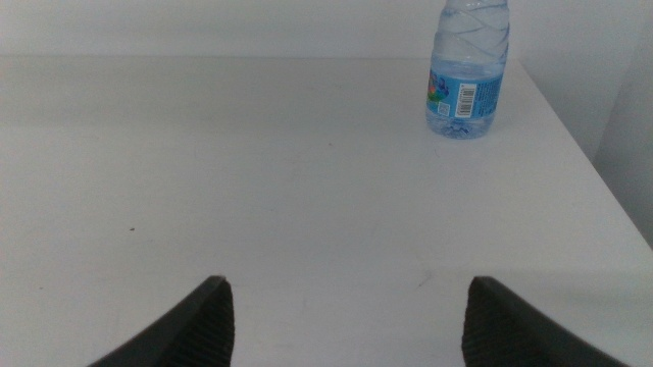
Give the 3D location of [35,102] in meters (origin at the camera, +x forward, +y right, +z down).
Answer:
(0.510, -0.320, -0.088)

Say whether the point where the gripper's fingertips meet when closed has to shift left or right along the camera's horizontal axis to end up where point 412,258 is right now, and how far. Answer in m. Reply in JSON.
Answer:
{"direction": "right", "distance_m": 0.052}

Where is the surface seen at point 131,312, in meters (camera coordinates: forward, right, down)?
(0.283, -0.119, 0.079)

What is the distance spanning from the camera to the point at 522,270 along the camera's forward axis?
0.30 m

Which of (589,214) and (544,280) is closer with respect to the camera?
(544,280)

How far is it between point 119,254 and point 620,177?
61.0cm

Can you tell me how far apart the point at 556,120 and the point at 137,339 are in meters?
0.48

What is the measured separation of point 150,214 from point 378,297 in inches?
7.44

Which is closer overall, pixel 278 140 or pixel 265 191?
pixel 265 191

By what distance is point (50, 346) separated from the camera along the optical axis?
0.868 feet

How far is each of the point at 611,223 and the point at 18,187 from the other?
470mm

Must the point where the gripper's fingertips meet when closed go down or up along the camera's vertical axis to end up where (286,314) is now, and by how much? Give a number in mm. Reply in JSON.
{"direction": "down", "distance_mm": 48}

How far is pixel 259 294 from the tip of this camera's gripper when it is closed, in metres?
0.18

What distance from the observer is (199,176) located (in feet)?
1.32

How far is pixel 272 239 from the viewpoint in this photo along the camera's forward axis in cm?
33.5

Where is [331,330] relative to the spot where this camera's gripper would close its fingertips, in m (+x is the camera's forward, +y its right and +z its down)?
(0.150, -0.004, 0.055)

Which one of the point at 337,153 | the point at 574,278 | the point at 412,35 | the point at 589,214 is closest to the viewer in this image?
the point at 574,278

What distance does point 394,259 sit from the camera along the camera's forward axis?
315mm

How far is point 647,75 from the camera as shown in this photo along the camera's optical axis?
22.17 inches

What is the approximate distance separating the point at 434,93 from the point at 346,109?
0.350 feet

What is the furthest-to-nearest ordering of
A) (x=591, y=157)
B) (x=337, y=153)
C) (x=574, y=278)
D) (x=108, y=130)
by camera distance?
(x=591, y=157), (x=108, y=130), (x=337, y=153), (x=574, y=278)

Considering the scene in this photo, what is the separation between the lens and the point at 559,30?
0.58m

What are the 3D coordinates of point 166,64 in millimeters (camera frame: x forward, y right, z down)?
(602, -207, -154)

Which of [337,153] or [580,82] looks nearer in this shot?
[337,153]

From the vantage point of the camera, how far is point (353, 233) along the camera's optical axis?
1.104ft

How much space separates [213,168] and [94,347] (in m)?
0.18

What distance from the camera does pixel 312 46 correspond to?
61.8 centimetres
